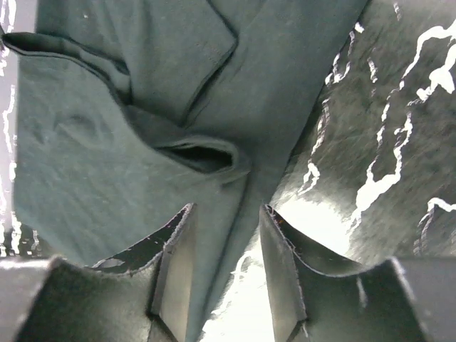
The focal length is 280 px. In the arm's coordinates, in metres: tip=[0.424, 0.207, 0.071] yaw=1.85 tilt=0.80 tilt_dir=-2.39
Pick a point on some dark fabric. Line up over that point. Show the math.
Dark fabric: pixel (119, 75)
Spot straight below the gripper: (258, 190)
Offset right in the image ≈ -0.101 m
Offset up in the image ≈ 0.081 m
Image right, in the arm's axes = (cos(yaw), sin(yaw)) = (cos(1.85), sin(1.85)) = (-0.276, 0.961)
Image up, in the arm's axes = (-sin(yaw), cos(yaw)) = (-0.961, -0.276)
Move = offset right · image right + offset up · image up = -0.101 · (-0.276, 0.961) + 0.081 · (-0.961, -0.276) = (-0.050, -0.119) m
New position = tip + move = (0.424, 0.207) + (-0.050, -0.119) = (0.374, 0.088) m
Distance to move = √((-0.050)² + (-0.119)²) = 0.129 m
Lined up already (within 0.02 m)? 0.129 ≥ 0.02, so no
